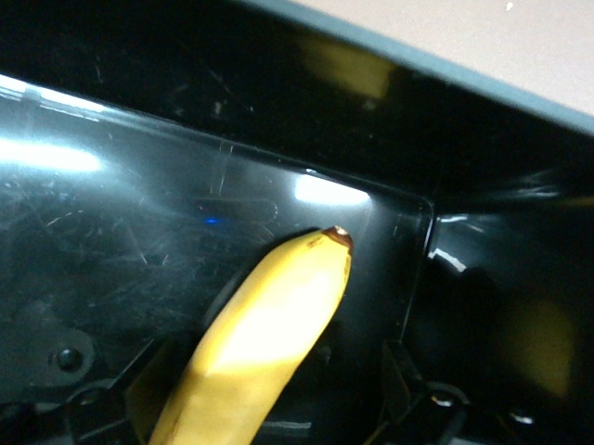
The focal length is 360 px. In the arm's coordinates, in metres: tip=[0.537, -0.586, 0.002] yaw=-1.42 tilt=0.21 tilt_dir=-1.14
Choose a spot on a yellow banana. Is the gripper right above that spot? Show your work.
Yellow banana: pixel (268, 343)
Going straight down, the gripper lands at: (277, 362)
Gap right in the image: about -0.008 m
Gap up in the image: about 0.021 m
Image right, in the arm's axes = (cos(yaw), sin(yaw)) = (cos(-1.42), sin(-1.42)) = (0.150, -0.989)
Image up, in the arm's axes = (-sin(yaw), cos(yaw)) = (0.989, 0.150)
Move = gap right * image right + gap up * image up = -0.008 * (0.150, -0.989) + 0.021 * (0.989, 0.150) = (0.020, 0.011) m
Target = tip + move = (0.537, -0.586) + (0.020, 0.011) = (0.557, -0.575) m
Length of the move = sqrt(0.020^2 + 0.011^2) = 0.023 m
Lined up (within 0.02 m)? 0.023 >= 0.02, so no
